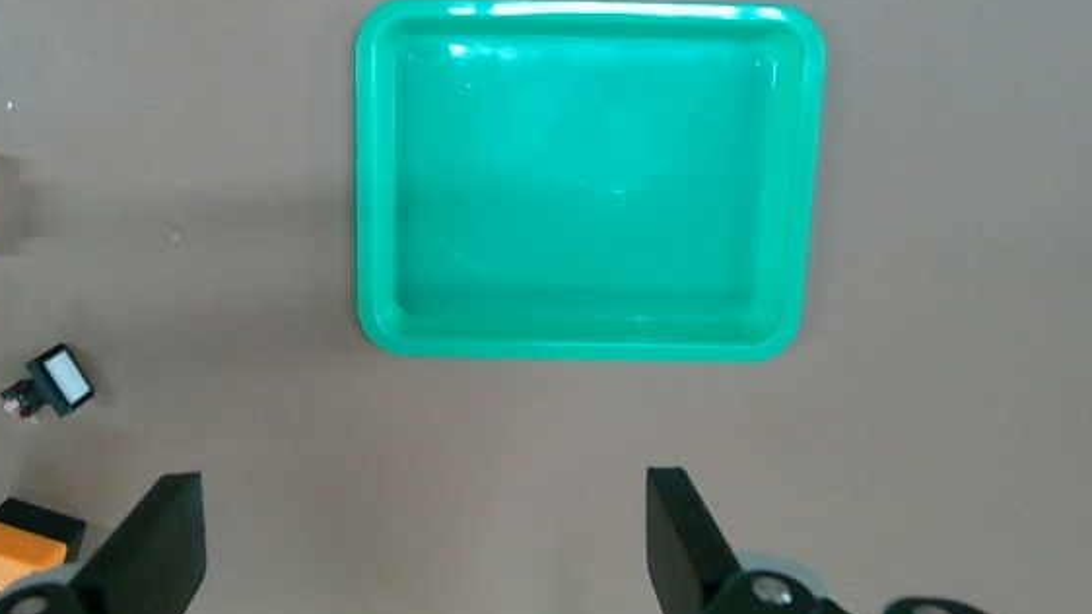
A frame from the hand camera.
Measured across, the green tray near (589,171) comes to 334 millimetres.
